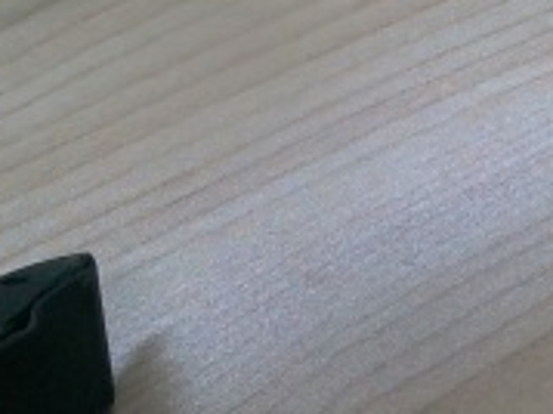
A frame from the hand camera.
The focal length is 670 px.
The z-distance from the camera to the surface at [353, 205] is 110mm.
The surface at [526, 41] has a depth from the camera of 123mm.
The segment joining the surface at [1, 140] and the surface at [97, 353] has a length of 54mm.
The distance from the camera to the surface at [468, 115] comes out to 116mm.
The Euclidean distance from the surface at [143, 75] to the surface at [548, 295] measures 81mm.
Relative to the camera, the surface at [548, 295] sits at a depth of 99mm.
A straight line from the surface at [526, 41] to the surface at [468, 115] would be 21mm long.
